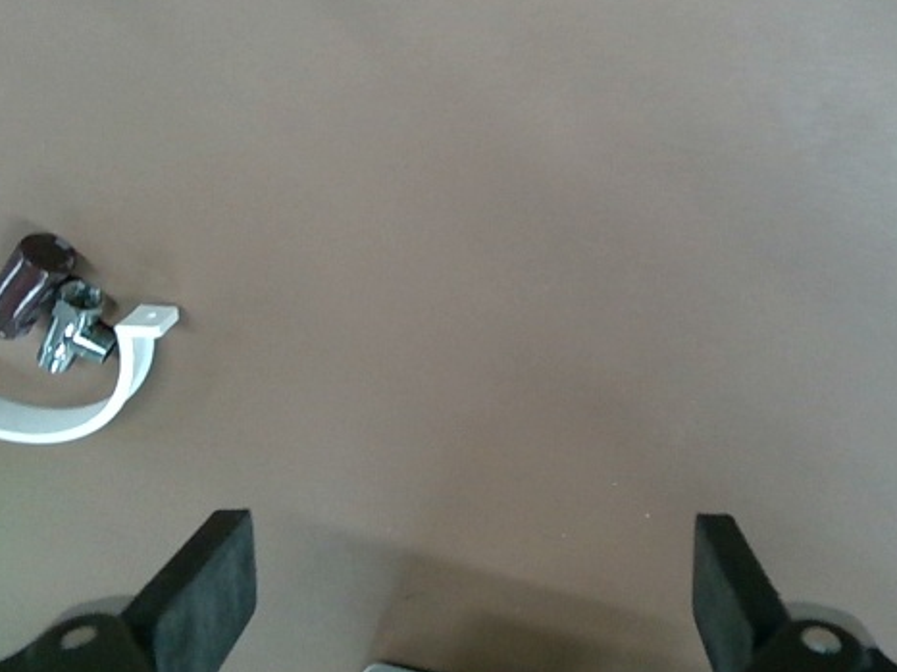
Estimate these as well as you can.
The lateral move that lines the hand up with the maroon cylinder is 252 mm left.
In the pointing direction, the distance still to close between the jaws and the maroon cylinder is 245 mm.
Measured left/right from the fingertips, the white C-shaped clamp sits 316 mm left.
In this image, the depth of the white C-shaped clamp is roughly 466 mm.
